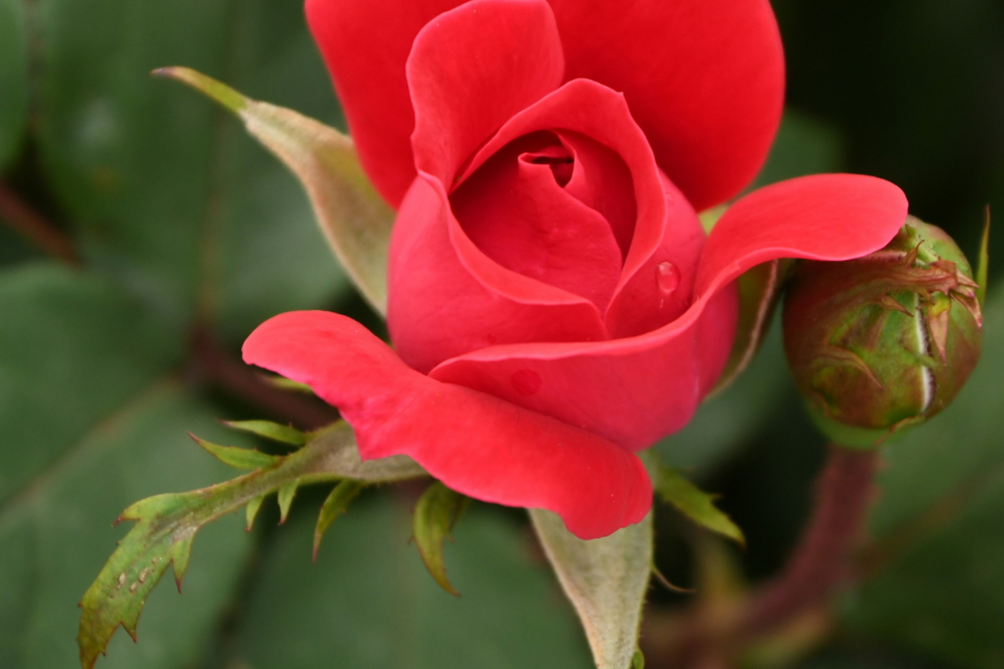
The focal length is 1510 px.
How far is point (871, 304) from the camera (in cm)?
10.9
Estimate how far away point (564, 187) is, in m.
0.109
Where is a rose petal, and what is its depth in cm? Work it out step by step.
Location: (701, 335)
Edges: (531, 408), (896, 187)
Size in the image = sqrt((896 - 531)^2 + (408 - 187)^2) = 427 px
Real size ≈ 3.0 cm
Distance = focal length * real size / size in the image = 1510 * 3.0 / 427 = 10.6 cm
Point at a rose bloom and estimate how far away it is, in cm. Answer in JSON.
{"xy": [551, 176], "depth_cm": 10.5}
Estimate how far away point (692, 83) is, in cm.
11.3
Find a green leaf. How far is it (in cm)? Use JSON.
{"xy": [203, 0], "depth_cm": 16.4}
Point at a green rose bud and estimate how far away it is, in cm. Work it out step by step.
Location: (884, 335)
Edges: (813, 416), (957, 248)
Size in the image = sqrt((957 - 813)^2 + (416 - 248)^2) = 221 px
Real size ≈ 1.6 cm
Distance = focal length * real size / size in the image = 1510 * 1.6 / 221 = 10.9 cm
